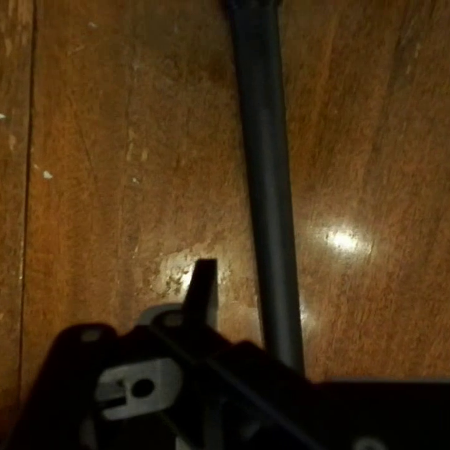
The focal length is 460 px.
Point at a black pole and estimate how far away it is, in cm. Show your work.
Position in the image: (270, 150)
Edge pixels: (249, 187), (289, 184)
Span in the image = √((289 − 249)² + (187 − 184)²) = 40 px
Actual span ≈ 2.3 cm
Distance from the camera = focal length × actual span / span in the image = 460 × 2.3 / 40 = 26.4 cm
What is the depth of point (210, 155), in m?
0.27
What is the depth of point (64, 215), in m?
0.28
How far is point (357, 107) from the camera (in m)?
0.27
